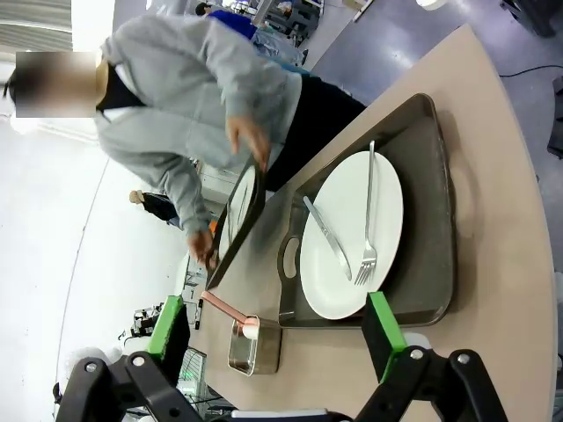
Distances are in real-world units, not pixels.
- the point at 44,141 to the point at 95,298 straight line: 2.82 meters
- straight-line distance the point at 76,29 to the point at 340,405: 4.27 meters
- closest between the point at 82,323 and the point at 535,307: the point at 535,307
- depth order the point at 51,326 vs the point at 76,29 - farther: the point at 51,326
